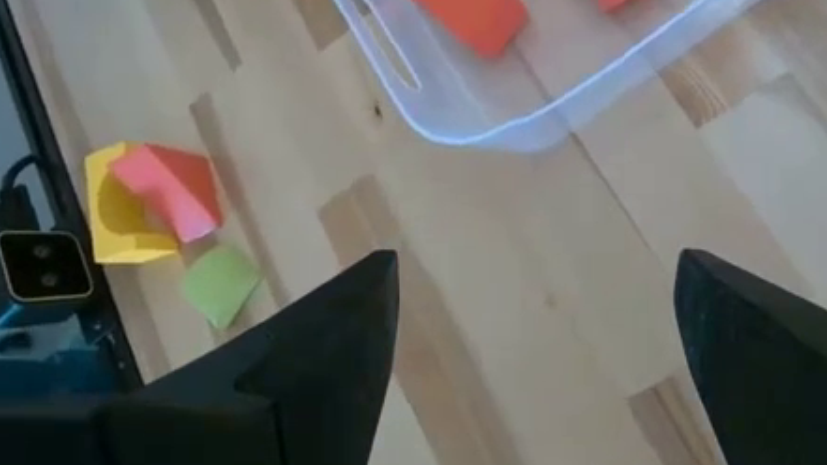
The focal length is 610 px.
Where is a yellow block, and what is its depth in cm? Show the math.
Location: (126, 242)
Endpoints: (106, 148), (139, 264)
Span in pixels = √((139 − 106)² + (264 − 148)²) = 121 px
Real span ≈ 6.6 cm
Distance from the camera = focal length × real span ÷ span in pixels = 610 × 6.6 ÷ 121 = 33.3 cm
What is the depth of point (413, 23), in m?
0.31
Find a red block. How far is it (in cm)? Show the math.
Location: (164, 173)
Endpoints: (137, 145), (221, 226)
Span in pixels = √((221 − 137)² + (226 − 145)²) = 117 px
Real span ≈ 5.9 cm
Distance from the camera = focal length × real span ÷ span in pixels = 610 × 5.9 ÷ 117 = 30.8 cm
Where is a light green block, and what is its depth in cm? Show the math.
Location: (222, 280)
Endpoints: (196, 308), (246, 258)
Span in pixels = √((246 − 196)² + (308 − 258)²) = 71 px
Real span ≈ 3.5 cm
Distance from the camera = focal length × real span ÷ span in pixels = 610 × 3.5 ÷ 71 = 30.1 cm
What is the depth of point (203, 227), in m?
0.33
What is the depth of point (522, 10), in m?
0.27
